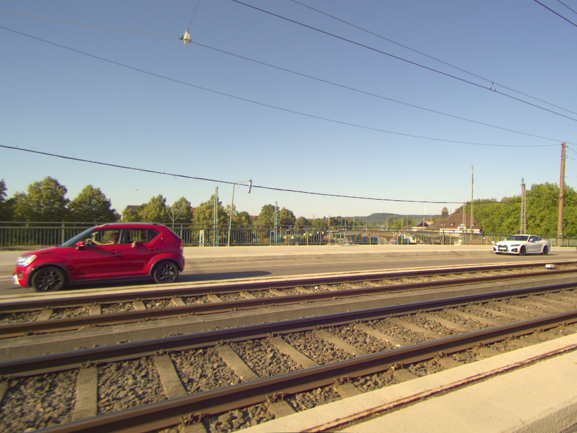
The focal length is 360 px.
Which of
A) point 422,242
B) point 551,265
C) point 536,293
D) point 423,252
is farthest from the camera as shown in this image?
point 422,242

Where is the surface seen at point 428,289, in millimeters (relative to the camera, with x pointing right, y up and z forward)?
(2746, -1379, 6786)

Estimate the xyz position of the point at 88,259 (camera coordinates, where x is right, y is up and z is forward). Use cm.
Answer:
(-461, -96, 852)

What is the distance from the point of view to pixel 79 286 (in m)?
8.86

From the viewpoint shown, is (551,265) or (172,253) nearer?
(172,253)

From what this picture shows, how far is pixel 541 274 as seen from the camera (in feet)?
29.1

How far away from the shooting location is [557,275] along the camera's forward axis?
9.09 m

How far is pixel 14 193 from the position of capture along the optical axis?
63.5 m

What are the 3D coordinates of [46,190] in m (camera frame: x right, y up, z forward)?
(-41.46, 4.28, 64.03)

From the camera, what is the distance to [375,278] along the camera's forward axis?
911cm

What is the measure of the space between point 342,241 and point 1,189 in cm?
5997

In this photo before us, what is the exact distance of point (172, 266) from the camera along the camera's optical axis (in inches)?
370

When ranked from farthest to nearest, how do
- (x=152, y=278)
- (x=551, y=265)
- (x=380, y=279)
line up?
(x=551, y=265) → (x=152, y=278) → (x=380, y=279)

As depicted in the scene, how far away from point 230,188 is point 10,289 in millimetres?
12653

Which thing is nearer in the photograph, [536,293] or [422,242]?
[536,293]

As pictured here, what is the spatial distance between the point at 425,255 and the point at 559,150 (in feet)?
106

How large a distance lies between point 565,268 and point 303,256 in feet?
34.0

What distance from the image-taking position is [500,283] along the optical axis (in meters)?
7.89

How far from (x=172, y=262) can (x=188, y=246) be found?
0.57 metres

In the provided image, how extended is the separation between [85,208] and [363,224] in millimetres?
64411

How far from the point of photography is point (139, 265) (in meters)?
9.06

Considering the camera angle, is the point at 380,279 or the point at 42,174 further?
the point at 42,174

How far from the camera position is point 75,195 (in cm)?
7117
